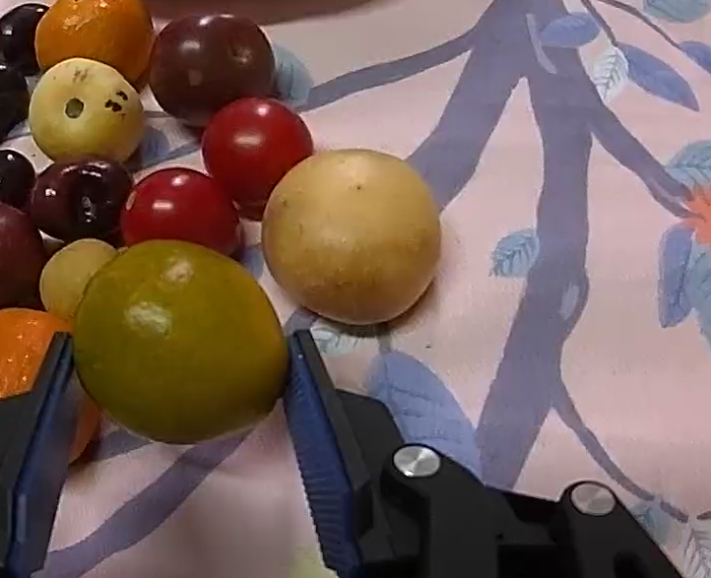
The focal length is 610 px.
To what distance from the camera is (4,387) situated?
121 millimetres

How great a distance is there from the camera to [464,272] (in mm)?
164

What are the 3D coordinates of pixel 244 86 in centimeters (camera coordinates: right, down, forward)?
(-3.3, -6.2, 17.5)

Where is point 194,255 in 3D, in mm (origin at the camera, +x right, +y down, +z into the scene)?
(-29, -6, 106)

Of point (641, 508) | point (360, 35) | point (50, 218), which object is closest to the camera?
point (641, 508)

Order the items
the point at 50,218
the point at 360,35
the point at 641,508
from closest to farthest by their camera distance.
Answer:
1. the point at 641,508
2. the point at 50,218
3. the point at 360,35

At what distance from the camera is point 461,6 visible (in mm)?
215

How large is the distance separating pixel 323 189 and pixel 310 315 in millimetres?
36

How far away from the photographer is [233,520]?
13.4 centimetres

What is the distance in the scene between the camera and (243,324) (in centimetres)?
10.4

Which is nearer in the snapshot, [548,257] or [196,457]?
[196,457]

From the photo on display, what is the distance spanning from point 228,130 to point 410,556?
127 mm

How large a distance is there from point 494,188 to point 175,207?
0.303ft

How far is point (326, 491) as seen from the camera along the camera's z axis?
0.088 metres

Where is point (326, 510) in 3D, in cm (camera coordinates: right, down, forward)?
(-0.3, 3.3, 8.6)

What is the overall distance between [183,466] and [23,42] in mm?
184

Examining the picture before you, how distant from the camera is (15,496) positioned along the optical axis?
0.221 feet

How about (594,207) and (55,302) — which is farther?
(594,207)

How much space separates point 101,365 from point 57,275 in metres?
0.062

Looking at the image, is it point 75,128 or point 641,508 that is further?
point 75,128

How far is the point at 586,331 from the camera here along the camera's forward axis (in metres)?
0.152

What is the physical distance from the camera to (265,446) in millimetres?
145
